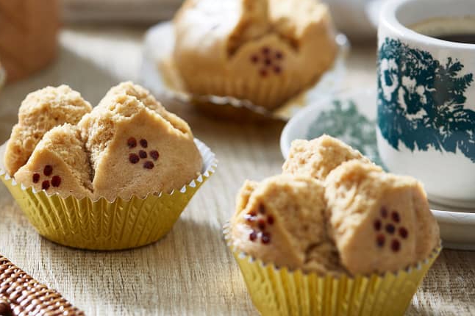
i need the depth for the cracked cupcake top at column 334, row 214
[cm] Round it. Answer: 46 cm
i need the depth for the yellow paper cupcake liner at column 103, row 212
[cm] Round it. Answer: 50 cm
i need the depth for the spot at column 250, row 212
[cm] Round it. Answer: 46 cm
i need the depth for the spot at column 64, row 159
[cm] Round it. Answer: 50 cm
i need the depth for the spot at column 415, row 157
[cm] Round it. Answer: 52 cm
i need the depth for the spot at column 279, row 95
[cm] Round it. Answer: 61 cm
